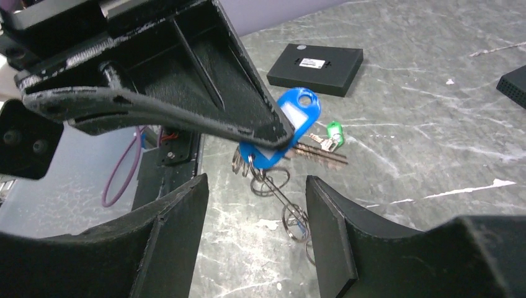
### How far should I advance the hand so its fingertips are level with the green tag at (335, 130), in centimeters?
22.1 cm

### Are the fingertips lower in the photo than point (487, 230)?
no

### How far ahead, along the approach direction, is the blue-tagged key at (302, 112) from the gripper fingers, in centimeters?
1.7 cm

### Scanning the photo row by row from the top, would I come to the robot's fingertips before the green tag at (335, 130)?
no

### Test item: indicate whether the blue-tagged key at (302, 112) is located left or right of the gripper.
right

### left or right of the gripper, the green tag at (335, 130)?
right

